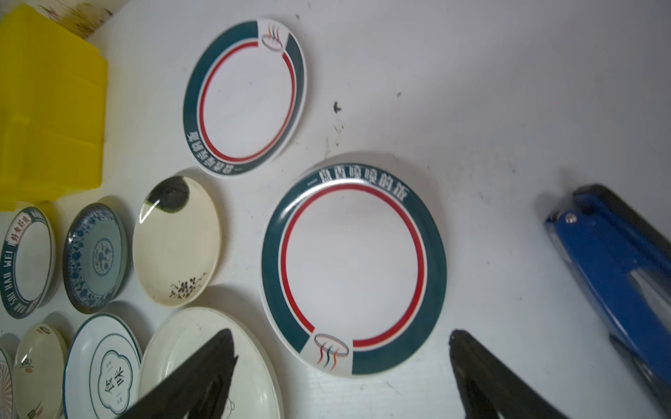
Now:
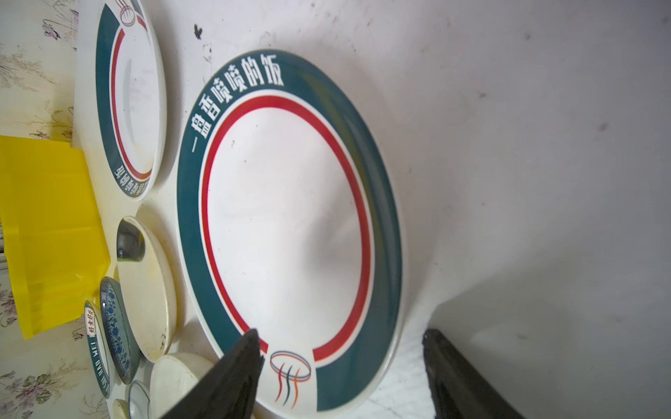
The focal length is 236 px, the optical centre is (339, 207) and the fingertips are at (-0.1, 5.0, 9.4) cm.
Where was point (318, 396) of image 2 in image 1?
[353, 366]
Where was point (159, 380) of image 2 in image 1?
[183, 323]
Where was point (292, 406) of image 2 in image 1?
[331, 368]
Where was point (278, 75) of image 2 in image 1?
[402, 195]
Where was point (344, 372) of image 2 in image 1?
[376, 357]
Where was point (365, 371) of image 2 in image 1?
[391, 359]
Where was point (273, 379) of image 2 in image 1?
[315, 350]
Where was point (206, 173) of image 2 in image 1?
[310, 200]
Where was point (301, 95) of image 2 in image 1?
[410, 212]
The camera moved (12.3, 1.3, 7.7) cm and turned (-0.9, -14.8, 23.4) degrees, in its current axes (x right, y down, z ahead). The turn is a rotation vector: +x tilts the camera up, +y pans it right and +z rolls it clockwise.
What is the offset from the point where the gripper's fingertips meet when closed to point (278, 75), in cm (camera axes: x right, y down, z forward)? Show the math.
Same point in image 1: (402, 195)
Lens distortion: small
Corrected for the turn = (402, 195) rotated by (0.9, 14.8, -23.4) degrees = (460, 150)
Disparity in x = 460 - 278 = 182 px
Pixels from centre = 460 - 339 = 121 px
Depth = (focal length * move right - pixels from centre * move ahead) / disparity = (236 * 12.3 - 121 * 7.7) / 182 = (2902.8 - 931.7) / 182 = 1971.1 / 182 = 10.8 cm
Right of the camera: about -2.9 cm
Down from the camera: about -5.7 cm
Offset = (right, down, depth) - fingertips = (-2.9, -5.7, 10.8) - (-0.1, 5.0, 9.4) = (-2.8, -10.7, 1.4) cm
If I closed now, would that point be between the fingertips? no
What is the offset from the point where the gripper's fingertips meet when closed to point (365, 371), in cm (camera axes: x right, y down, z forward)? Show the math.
Same point in image 1: (391, 359)
Lens distortion: small
Corrected for the turn = (391, 359) rotated by (0.9, 14.8, -23.4) degrees = (524, 323)
Disparity in x = 524 - 365 = 159 px
Pixels from centre = 524 - 339 = 185 px
Depth = (focal length * move right - pixels from centre * move ahead) / disparity = (236 * 12.3 - 185 * 7.7) / 159 = (2902.8 - 1424.5) / 159 = 1478.3 / 159 = 9.3 cm
Right of the camera: about 1.0 cm
Down from the camera: about 6.1 cm
Offset = (right, down, depth) - fingertips = (1.0, 6.1, 9.3) - (-0.1, 5.0, 9.4) = (1.1, 1.1, -0.1) cm
If I closed now, would that point be between the fingertips? yes
